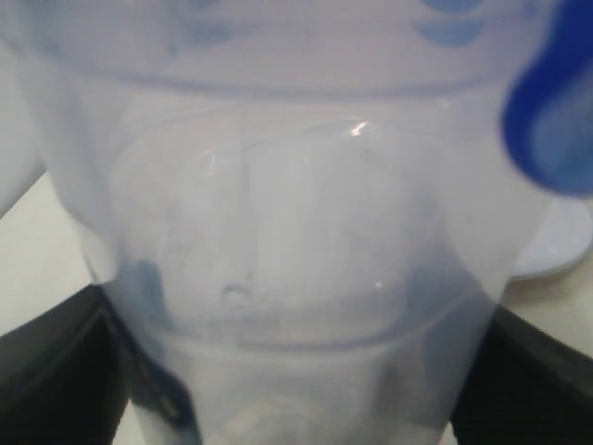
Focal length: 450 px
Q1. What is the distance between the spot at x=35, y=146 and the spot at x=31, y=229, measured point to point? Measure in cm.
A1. 15.4

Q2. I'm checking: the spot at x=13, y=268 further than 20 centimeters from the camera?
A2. Yes.

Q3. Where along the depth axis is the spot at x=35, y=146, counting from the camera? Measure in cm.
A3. 52.3

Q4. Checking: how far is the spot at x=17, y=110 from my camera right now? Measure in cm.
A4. 50.8

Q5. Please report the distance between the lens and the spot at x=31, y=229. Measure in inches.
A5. 16.2

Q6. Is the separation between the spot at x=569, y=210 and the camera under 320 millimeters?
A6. Yes.

